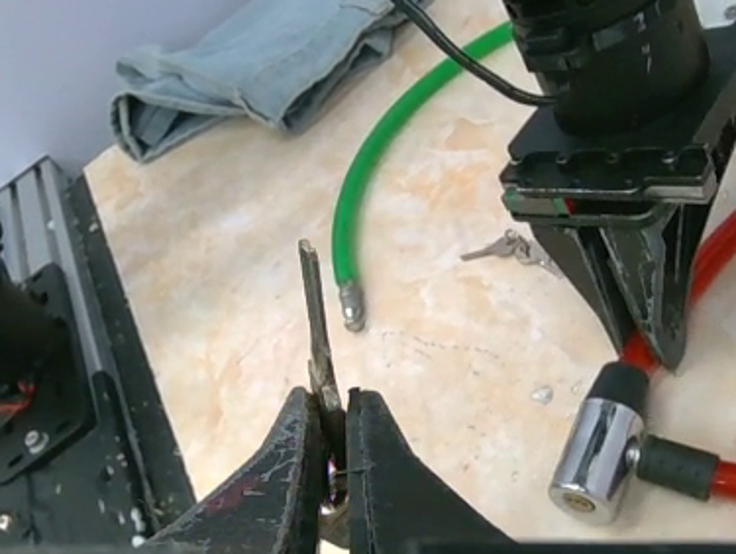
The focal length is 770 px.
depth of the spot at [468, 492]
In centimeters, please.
32.0
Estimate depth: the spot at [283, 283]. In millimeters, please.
467
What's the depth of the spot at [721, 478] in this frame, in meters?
0.269
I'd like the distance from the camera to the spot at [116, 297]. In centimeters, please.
54.6
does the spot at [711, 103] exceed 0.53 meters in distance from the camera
no
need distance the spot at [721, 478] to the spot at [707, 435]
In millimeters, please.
24
